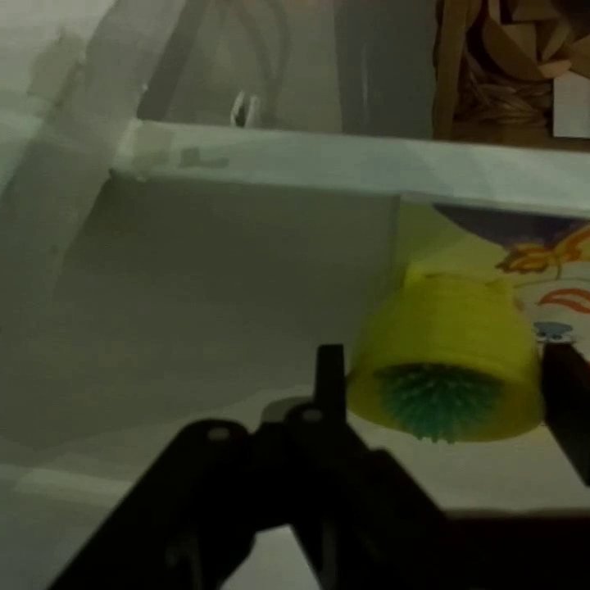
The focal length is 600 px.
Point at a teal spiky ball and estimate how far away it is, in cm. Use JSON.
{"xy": [437, 396], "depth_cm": 16.3}
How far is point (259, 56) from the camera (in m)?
0.466
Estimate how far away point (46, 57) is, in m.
0.136
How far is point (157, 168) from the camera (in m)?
0.155
